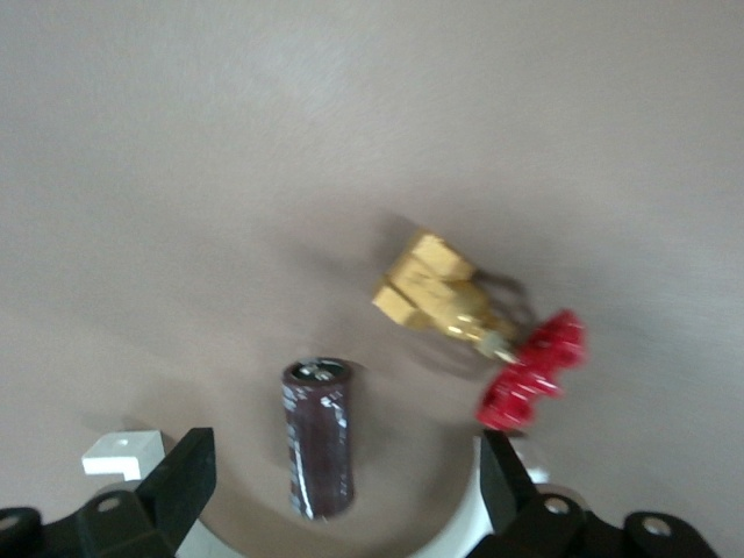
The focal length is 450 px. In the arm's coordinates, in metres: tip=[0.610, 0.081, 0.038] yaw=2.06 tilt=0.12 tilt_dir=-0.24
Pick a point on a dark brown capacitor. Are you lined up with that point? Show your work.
Dark brown capacitor: at (316, 383)
Spot straight below the gripper: (360, 404)
Offset right in the image ≈ -0.015 m
Offset up in the image ≈ 0.019 m
Image right, in the arm's axes = (cos(yaw), sin(yaw)) = (cos(2.06), sin(2.06)) = (-0.470, 0.883)
Image up, in the arm's axes = (-sin(yaw), cos(yaw)) = (-0.883, -0.470)
Move = offset right * image right + offset up * image up = -0.015 * (-0.470, 0.883) + 0.019 * (-0.883, -0.470) = (-0.010, -0.022) m
Target = tip + move = (0.610, 0.081) + (-0.010, -0.022) = (0.600, 0.059) m
Length of the move = sqrt((-0.010)^2 + (-0.022)^2) = 0.024 m
Lined up (within 0.02 m)? 0.024 >= 0.02, so no
